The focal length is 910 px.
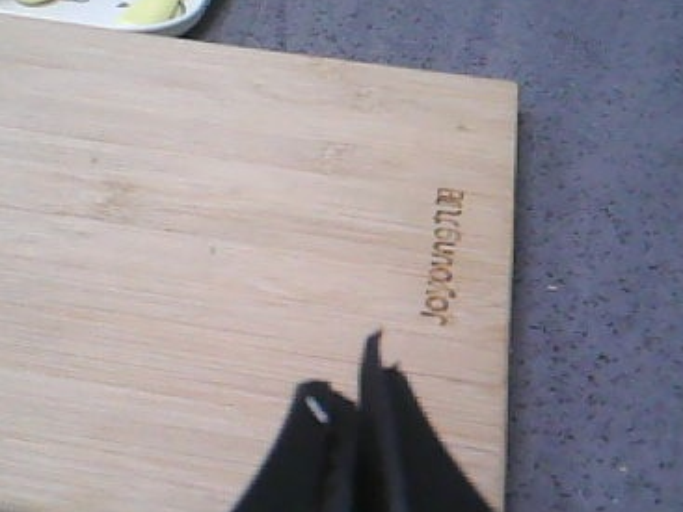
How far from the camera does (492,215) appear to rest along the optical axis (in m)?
0.333

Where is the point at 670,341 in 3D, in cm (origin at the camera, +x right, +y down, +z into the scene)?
(11.2, 2.9, 31.6)

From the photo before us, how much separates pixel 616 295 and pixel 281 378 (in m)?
0.132

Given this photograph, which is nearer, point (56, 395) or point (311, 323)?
point (56, 395)

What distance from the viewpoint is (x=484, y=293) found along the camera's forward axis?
0.303 meters

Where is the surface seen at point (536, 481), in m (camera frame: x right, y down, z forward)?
(0.057, 0.065, 0.272)

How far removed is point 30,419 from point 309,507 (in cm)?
19.4

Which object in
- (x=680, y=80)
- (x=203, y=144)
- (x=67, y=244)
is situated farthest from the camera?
(x=680, y=80)

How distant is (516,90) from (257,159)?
0.123 m

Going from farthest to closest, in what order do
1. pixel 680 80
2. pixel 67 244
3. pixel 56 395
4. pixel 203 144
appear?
pixel 680 80 > pixel 203 144 > pixel 67 244 > pixel 56 395

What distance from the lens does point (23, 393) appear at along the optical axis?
0.865 ft

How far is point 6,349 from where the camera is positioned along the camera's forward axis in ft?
0.902

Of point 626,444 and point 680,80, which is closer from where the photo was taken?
point 626,444

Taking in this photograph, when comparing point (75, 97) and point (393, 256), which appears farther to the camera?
point (75, 97)

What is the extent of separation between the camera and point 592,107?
422 millimetres

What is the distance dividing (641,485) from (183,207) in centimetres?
17.4

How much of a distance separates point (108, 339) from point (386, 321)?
0.085 m

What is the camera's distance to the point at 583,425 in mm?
287

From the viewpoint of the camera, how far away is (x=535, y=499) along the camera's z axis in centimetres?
26.7

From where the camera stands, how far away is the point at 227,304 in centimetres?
29.3

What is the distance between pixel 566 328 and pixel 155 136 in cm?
17.1

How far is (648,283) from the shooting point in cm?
33.7

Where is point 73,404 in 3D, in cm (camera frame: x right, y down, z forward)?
(-7.5, 4.2, 26.2)
